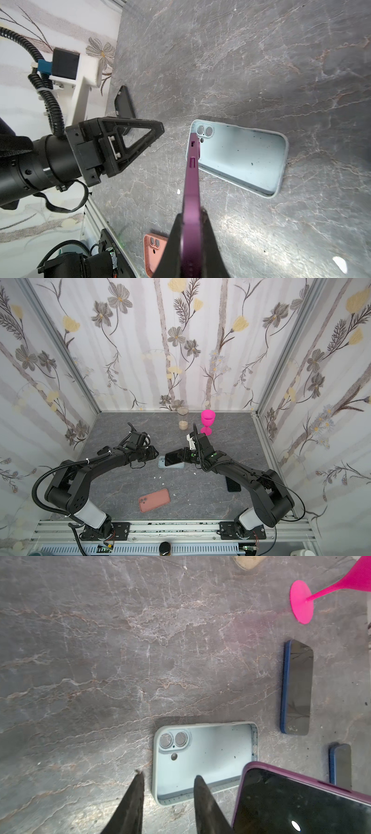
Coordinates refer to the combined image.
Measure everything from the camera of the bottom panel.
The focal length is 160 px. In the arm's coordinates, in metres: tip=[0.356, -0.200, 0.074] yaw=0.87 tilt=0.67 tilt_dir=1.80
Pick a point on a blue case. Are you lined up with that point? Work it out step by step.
Blue case: pixel (204, 760)
Where the gripper would land, going straight down: (138, 752)
Error right in the image ≈ 0.079 m
Error up in the image ≈ -0.019 m
Image right, in the arm's axes = (cos(yaw), sin(yaw)) = (cos(0.87), sin(0.87)) = (0.645, 0.764)
Image up, in the arm's axes = (-sin(yaw), cos(yaw)) = (-0.764, 0.645)
Move = error right × image right + error up × image up = 0.079 × (0.645, 0.764) + (-0.019) × (-0.764, 0.645) = (0.065, 0.048) m
Goal = tip + move = (0.356, -0.200) + (0.065, 0.048) = (0.421, -0.152) m
Distance to move = √(0.065² + 0.048²) = 0.081 m
Lined up (within 0.02 m)? 0.081 ≥ 0.02, so no
